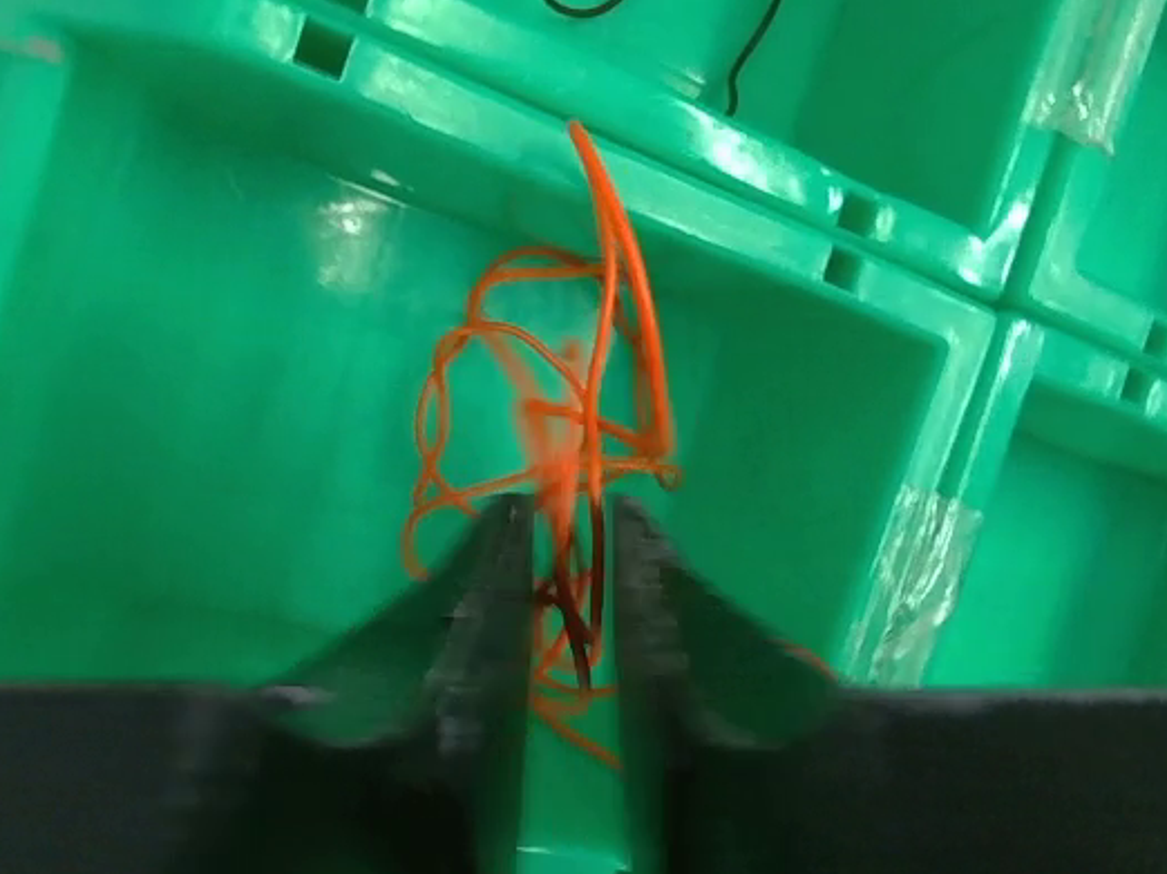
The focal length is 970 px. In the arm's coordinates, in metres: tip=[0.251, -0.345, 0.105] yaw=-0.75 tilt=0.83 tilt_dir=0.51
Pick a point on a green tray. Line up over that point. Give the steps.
Green tray: pixel (224, 197)
Going straight down, the gripper lands at: (469, 446)
Gap right in the picture ≈ -0.052 m
Gap up in the picture ≈ 0.054 m
Picture right, in the arm's axes = (cos(yaw), sin(yaw)) = (cos(-0.75), sin(-0.75)) = (0.732, -0.682)
Picture up, in the arm's axes = (-sin(yaw), cos(yaw)) = (0.682, 0.732)
Move = gap right · picture right + gap up · picture up = -0.052 · (0.732, -0.682) + 0.054 · (0.682, 0.732) = (-0.001, 0.075) m
Goal = tip + move = (0.251, -0.345) + (-0.001, 0.075) = (0.250, -0.270) m
Length of the move = √((-0.001)² + 0.075²) = 0.075 m
Lined up before the move (within 0.02 m)? 0.075 ≥ 0.02, so no
